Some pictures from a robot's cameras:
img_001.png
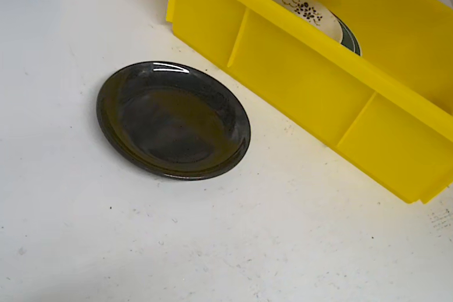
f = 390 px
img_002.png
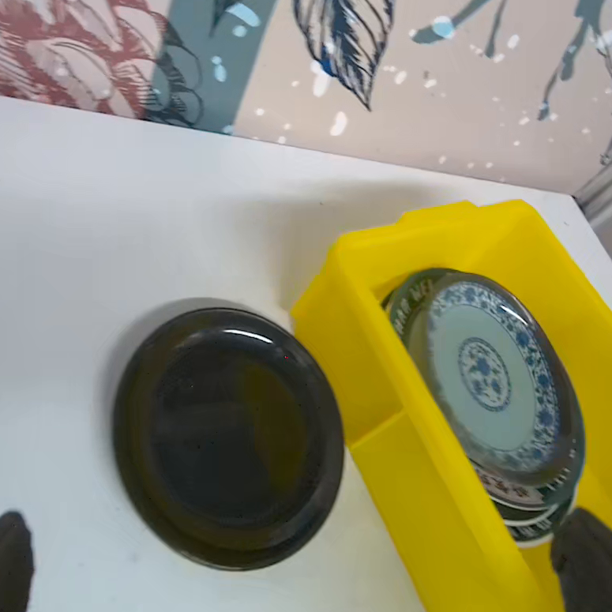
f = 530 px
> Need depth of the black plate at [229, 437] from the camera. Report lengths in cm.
34.2
